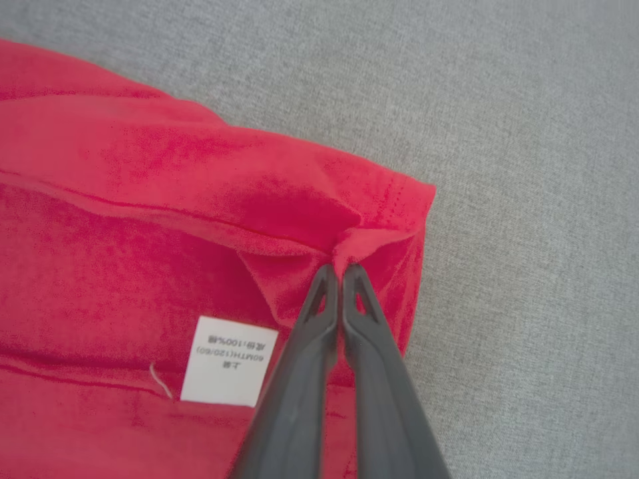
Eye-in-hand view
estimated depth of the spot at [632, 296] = 6 inches
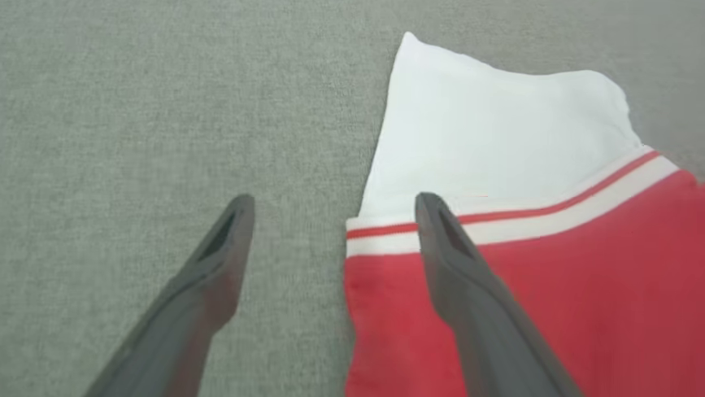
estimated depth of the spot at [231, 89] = 7 inches
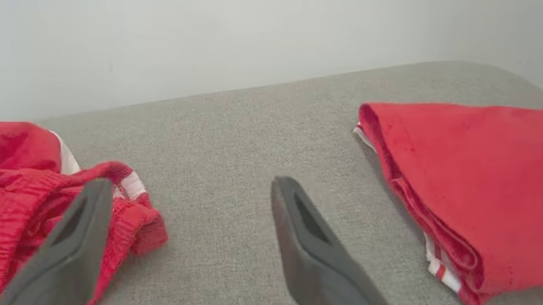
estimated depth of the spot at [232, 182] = 12 inches
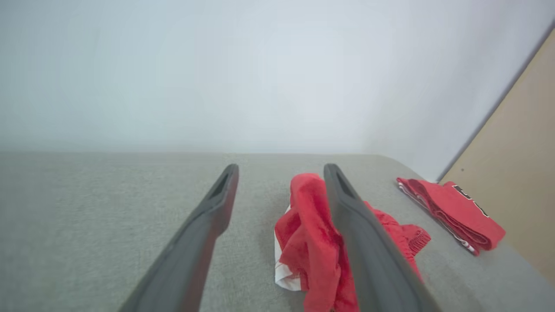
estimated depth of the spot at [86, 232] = 7 inches
